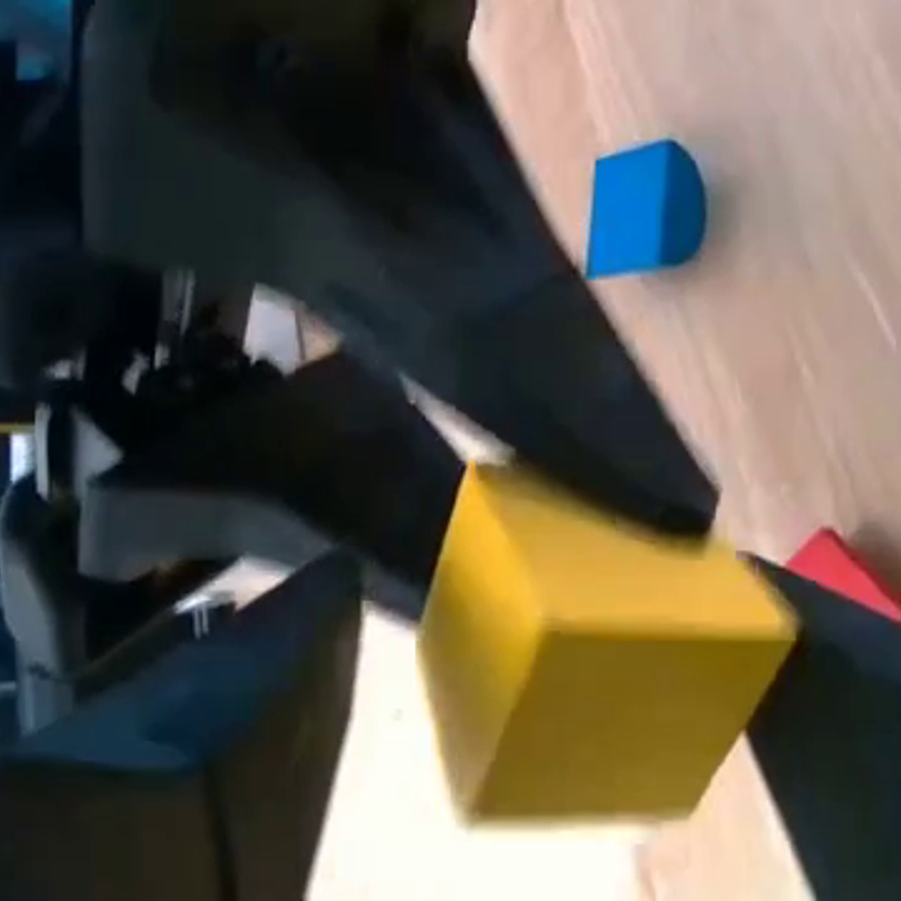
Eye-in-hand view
width of the blue block near (646, 221): 3.3 centimeters
the yellow block near (609, 634) breadth: 3.7 centimeters
larger camera distance the yellow block near (609, 634) or the blue block near (646, 221): the blue block
the yellow block near (609, 634) to the blue block near (646, 221) dist: 19.2 centimeters
